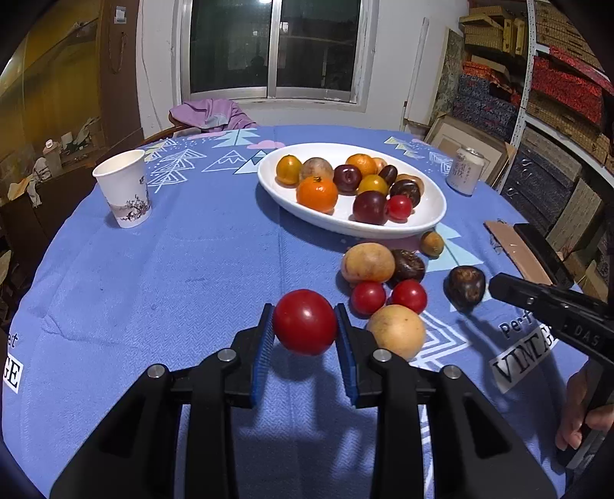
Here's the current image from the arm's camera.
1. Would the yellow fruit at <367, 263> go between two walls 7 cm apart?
Yep
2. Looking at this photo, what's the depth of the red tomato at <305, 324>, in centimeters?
It's 10.2 cm away.
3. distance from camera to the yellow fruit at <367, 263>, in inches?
6.7 in from the camera.
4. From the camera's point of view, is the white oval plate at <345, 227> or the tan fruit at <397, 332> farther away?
That's the white oval plate.
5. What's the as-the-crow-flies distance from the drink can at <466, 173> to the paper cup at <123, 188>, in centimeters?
It's about 54.6 cm.
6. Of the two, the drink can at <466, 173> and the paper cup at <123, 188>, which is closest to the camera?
The paper cup.
